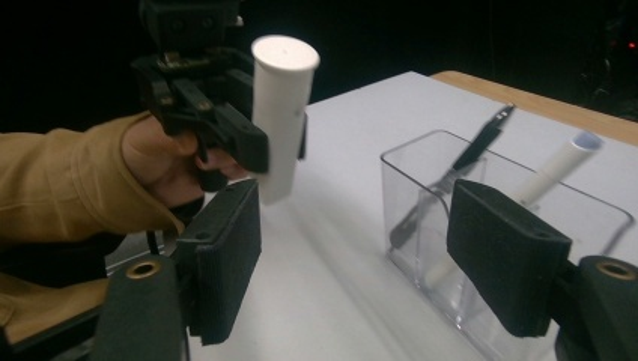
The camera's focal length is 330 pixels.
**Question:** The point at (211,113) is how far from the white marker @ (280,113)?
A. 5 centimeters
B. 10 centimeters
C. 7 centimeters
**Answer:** A. 5 centimeters

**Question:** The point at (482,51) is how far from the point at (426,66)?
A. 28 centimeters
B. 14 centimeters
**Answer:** A. 28 centimeters

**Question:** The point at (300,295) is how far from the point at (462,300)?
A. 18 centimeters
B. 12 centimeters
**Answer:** B. 12 centimeters

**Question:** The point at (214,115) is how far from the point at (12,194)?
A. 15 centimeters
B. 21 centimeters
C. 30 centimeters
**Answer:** B. 21 centimeters

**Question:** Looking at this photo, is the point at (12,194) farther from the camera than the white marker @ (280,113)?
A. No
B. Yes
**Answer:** B. Yes

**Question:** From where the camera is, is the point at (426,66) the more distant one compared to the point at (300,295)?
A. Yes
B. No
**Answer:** A. Yes

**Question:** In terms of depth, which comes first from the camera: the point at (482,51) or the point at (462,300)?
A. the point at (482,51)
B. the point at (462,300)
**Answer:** B. the point at (462,300)

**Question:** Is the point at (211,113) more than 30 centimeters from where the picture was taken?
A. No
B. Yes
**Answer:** A. No

